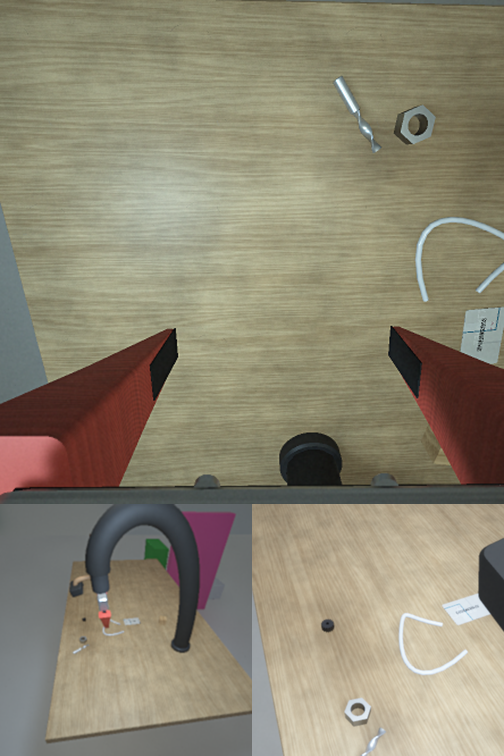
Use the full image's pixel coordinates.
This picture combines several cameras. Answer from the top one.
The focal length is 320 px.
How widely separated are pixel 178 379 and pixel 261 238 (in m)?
0.220

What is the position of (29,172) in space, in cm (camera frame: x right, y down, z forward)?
(-22.9, -8.1, 34.3)

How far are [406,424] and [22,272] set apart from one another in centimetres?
53.7

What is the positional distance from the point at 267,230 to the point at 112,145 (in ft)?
0.595

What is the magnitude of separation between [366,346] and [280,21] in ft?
1.241

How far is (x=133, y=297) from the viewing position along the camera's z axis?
38.5 cm

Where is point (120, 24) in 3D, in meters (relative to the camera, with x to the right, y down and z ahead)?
(-0.120, -0.210, 0.301)

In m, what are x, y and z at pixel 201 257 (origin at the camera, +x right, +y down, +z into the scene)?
(-0.057, 0.006, 0.369)

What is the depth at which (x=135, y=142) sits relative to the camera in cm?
33.2

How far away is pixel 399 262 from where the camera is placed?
1.206 feet

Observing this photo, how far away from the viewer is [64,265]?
1.225ft

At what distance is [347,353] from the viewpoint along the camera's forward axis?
407 mm

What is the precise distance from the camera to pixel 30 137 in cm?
33.2

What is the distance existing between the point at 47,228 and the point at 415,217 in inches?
16.20

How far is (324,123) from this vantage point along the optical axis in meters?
0.323

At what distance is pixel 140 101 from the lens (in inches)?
12.61

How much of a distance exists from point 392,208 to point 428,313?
150 mm

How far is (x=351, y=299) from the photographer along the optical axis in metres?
0.383
